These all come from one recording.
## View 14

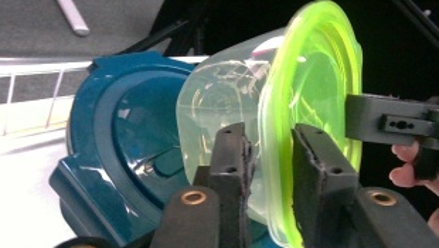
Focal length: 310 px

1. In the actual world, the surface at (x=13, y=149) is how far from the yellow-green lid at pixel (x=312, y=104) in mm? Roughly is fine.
Roughly 179 mm.
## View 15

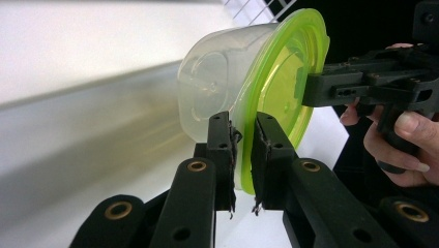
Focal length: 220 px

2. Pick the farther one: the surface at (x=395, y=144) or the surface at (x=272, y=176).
The surface at (x=395, y=144).
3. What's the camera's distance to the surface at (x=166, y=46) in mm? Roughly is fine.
Roughly 244 mm.
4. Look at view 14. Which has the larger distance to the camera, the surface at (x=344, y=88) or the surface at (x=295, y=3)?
The surface at (x=295, y=3).
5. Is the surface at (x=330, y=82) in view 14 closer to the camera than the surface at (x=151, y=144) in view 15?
Yep.
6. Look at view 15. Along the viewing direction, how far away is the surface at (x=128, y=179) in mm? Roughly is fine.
Roughly 180 mm.
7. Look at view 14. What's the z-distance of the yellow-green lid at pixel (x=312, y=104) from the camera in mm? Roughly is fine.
Roughly 162 mm.
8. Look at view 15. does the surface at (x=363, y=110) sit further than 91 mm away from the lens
Yep.
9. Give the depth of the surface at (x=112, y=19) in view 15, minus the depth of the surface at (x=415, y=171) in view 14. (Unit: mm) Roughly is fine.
30 mm.
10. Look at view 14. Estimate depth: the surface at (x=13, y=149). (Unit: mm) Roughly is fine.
Roughly 193 mm.
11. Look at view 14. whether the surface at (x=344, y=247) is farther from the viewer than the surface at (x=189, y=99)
Nope.
